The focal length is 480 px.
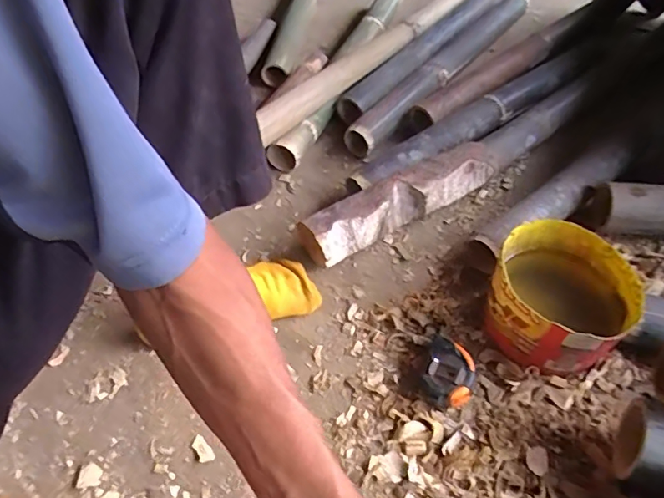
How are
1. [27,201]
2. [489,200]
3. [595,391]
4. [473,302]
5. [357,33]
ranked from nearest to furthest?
[27,201]
[595,391]
[473,302]
[489,200]
[357,33]

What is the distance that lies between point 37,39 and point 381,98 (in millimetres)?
664

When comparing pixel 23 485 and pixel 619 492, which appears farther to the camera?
pixel 23 485

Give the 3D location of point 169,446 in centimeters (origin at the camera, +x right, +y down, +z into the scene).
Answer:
(-16.8, 20.6, 51.4)

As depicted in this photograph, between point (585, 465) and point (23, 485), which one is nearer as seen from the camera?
point (585, 465)

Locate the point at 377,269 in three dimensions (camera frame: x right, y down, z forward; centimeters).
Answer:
(6.2, 2.8, 64.6)

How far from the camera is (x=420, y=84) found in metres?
0.83

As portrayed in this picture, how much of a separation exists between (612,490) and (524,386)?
0.12 meters

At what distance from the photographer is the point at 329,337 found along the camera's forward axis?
0.58 m

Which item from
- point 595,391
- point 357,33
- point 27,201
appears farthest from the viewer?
point 357,33

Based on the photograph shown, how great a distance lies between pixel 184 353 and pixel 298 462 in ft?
0.28

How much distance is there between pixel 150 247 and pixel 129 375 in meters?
0.37

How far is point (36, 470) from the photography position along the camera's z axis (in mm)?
509

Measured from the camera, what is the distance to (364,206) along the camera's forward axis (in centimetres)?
62.1

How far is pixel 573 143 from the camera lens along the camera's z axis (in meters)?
0.74

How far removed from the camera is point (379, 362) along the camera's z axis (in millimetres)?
554

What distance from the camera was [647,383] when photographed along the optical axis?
503 millimetres

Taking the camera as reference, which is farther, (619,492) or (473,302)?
(473,302)

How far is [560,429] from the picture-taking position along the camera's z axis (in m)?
0.48

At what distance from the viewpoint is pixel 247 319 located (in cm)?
26.9

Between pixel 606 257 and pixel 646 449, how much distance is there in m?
0.21

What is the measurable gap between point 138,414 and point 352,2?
1063 mm

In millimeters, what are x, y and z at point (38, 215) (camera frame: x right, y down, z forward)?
(-152, -18, 262)
